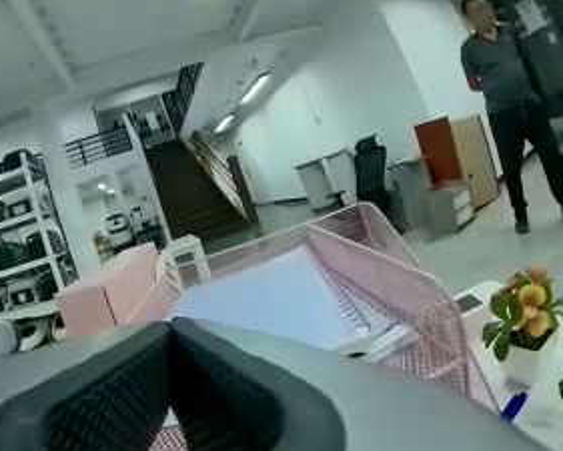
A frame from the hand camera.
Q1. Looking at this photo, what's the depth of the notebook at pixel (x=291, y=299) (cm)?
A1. 31.0 cm

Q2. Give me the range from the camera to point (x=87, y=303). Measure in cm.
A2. 26.2 cm

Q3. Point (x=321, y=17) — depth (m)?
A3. 3.441 m

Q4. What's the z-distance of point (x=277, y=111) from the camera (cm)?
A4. 506.1 cm

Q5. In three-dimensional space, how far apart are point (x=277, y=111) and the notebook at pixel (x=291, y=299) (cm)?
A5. 515.9 cm

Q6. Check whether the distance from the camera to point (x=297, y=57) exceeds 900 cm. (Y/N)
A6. N

